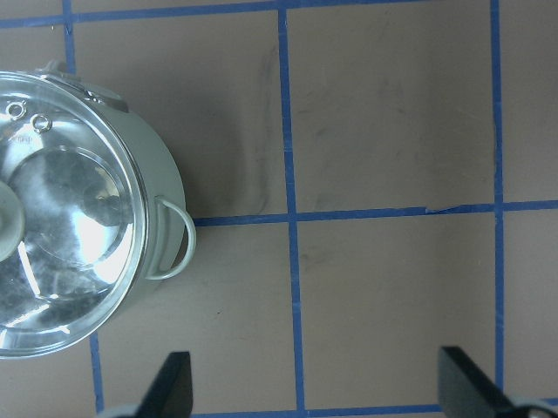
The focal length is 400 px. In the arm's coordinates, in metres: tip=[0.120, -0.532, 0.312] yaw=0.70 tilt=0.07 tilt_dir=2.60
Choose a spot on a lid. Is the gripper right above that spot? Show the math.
Lid: pixel (72, 211)
Going straight down, the gripper lands at: (298, 252)
Error right in the image ≈ -0.203 m
Error up in the image ≈ 0.056 m
Image right, in the arm's axes = (cos(yaw), sin(yaw)) = (cos(0.70), sin(0.70)) = (0.765, 0.644)
Image up, in the arm's axes = (-sin(yaw), cos(yaw)) = (-0.644, 0.765)
Move = error right × image right + error up × image up = -0.203 × (0.765, 0.644) + 0.056 × (-0.644, 0.765) = (-0.191, -0.088) m
Target = tip + move = (0.120, -0.532) + (-0.191, -0.088) = (-0.071, -0.620) m
Length of the move = √((-0.191)² + (-0.088)²) = 0.210 m
Lined up (within 0.02 m)? 0.210 ≥ 0.02, so no
